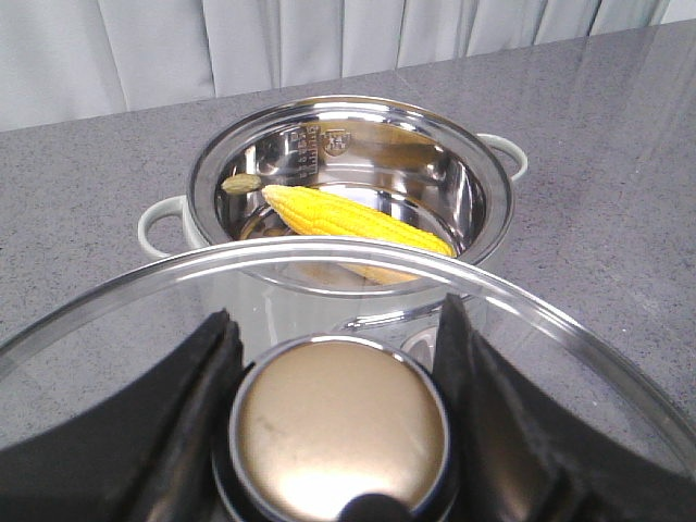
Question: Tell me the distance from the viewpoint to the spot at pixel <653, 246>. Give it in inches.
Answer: 21.5 in

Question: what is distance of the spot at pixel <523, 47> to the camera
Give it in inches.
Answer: 35.8 in

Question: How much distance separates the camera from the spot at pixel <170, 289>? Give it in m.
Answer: 0.190 m

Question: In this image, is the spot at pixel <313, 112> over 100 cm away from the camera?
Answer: Nope

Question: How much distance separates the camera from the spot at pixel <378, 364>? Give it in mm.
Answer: 102 mm

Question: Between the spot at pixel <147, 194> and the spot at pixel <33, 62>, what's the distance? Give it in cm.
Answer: 22.0 cm

